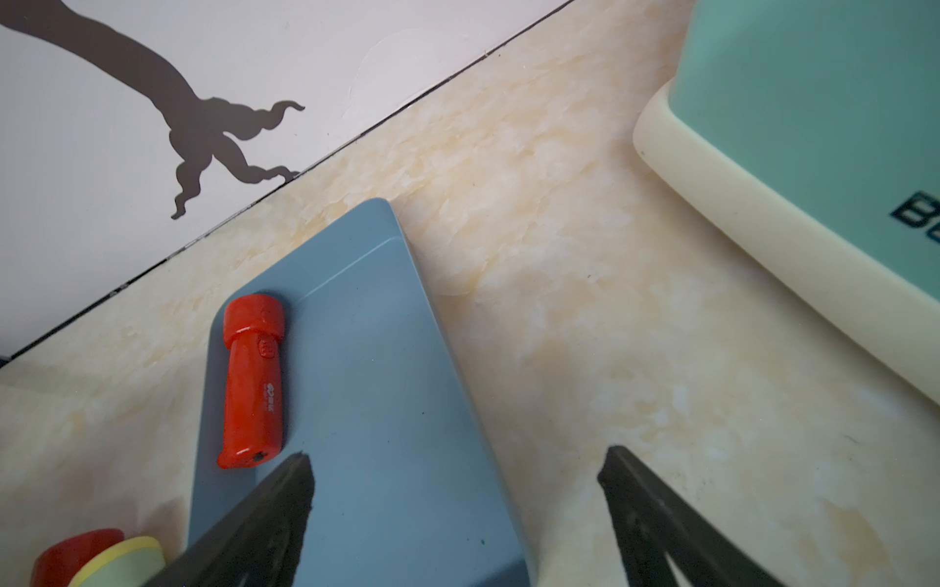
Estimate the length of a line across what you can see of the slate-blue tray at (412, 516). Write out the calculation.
Actual size ≈ 19.8 cm
Edges: (193, 494), (463, 387)
Apparent size = sqrt((463 - 193)^2 + (494 - 387)^2) = 290 px
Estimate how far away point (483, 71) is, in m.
0.376
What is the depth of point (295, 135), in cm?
44.4
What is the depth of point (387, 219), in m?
0.283
